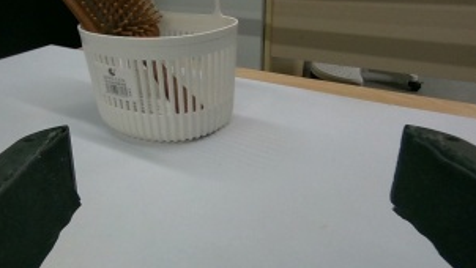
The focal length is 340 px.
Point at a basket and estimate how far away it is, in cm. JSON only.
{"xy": [163, 76], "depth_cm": 28.9}
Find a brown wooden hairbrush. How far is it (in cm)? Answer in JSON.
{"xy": [114, 10], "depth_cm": 34.2}
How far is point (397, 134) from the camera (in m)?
0.32
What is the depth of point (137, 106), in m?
0.31
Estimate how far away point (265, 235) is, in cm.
21.7
